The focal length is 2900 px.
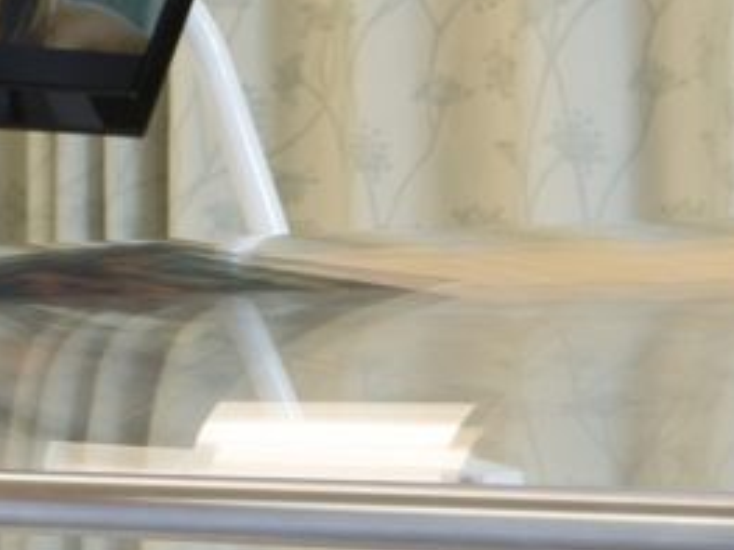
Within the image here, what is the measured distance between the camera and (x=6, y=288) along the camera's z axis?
4.68ft

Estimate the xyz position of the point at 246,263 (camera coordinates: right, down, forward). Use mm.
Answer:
(-60, -6, 1448)

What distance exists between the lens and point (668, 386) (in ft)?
3.77

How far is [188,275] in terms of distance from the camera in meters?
1.43

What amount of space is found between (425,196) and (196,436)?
1599mm

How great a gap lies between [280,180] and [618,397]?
177 centimetres

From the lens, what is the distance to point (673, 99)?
2.63m

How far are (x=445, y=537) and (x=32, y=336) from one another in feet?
1.03

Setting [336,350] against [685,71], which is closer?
[336,350]

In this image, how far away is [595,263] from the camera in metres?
1.32

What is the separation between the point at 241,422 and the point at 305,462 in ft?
0.17

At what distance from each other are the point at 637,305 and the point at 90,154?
72.4 inches

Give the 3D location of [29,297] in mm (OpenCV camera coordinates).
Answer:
(-164, 11, 1403)

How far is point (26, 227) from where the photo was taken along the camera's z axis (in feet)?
10.2

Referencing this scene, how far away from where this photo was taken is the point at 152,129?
3009 mm

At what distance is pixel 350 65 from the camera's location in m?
2.80

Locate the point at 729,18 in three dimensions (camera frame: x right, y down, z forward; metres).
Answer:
(0.31, -0.22, 2.54)

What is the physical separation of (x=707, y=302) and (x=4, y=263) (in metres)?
0.42

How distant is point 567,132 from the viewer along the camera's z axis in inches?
104
